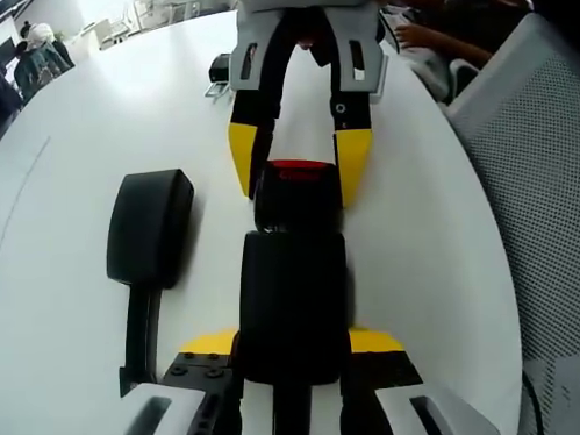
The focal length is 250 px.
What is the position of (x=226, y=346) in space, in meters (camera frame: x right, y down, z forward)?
(-0.026, 0.052, 0.088)

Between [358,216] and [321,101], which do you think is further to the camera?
[321,101]

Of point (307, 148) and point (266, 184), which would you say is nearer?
point (266, 184)

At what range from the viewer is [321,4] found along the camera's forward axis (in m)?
0.107

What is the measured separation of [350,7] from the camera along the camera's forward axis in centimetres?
10.8

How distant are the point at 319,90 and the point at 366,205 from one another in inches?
5.68

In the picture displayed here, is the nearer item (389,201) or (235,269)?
(235,269)

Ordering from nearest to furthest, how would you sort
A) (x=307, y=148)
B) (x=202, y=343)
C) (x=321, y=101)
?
1. (x=202, y=343)
2. (x=307, y=148)
3. (x=321, y=101)

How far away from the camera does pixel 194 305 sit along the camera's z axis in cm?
13.6

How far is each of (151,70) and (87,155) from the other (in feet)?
0.611

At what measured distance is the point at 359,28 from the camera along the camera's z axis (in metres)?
0.113

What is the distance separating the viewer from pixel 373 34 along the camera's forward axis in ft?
0.367

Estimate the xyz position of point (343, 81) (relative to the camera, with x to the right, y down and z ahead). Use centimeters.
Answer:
(3.1, -7.9, 12.5)

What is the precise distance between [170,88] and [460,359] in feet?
1.287

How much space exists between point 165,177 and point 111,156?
0.416 ft

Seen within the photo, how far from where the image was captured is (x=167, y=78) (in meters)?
0.271

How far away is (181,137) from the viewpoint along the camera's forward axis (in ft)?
0.673

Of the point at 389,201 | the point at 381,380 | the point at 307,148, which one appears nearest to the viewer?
the point at 381,380

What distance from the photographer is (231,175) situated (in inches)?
7.13

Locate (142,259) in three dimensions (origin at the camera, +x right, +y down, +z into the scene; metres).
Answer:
(-0.086, 0.025, 0.124)

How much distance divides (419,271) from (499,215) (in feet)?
0.407

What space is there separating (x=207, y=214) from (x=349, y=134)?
4.23 inches

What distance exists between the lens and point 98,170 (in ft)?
0.635
